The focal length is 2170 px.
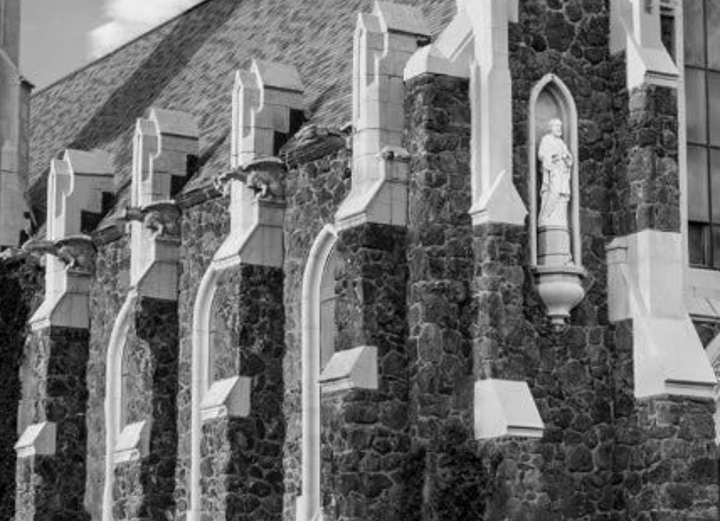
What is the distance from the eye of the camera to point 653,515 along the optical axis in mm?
25678

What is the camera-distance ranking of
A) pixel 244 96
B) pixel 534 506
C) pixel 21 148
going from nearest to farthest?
pixel 534 506
pixel 244 96
pixel 21 148

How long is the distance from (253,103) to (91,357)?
629 cm

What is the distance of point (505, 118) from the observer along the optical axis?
2644 centimetres

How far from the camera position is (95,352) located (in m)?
34.6

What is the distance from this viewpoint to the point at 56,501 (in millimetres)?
33822

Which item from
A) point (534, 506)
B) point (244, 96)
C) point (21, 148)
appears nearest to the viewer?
point (534, 506)

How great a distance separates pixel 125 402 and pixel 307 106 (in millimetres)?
5914

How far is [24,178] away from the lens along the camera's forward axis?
3960 cm

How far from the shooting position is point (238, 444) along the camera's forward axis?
29327mm

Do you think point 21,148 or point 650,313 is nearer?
point 650,313

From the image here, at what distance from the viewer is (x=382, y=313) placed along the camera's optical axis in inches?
1038

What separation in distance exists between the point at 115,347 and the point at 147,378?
2.13m

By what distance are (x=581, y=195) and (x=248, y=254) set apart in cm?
520

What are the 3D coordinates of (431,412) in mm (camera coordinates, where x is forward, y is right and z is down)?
(25942, 850, 1807)

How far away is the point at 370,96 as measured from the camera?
27101mm

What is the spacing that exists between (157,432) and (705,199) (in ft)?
29.2

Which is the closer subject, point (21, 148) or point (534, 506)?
point (534, 506)

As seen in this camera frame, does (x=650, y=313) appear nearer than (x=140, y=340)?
Yes

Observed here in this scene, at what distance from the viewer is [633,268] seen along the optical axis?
26.6 metres

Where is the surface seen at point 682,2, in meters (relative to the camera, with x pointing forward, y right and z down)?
(28.52, 4.26, -3.41)

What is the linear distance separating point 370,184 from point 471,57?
6.54 ft

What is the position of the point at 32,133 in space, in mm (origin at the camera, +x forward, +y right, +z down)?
(47251, -7151, -2773)
